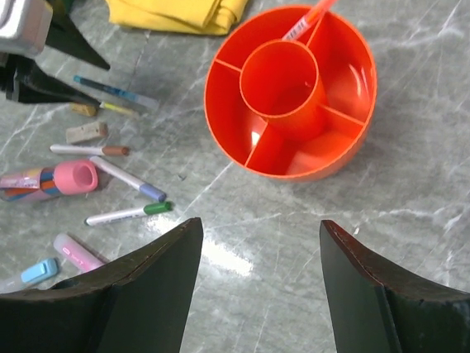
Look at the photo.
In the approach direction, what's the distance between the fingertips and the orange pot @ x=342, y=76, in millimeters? Close to 218 millimeters.
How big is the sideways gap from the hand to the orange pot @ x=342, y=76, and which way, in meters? 0.078 meters right.
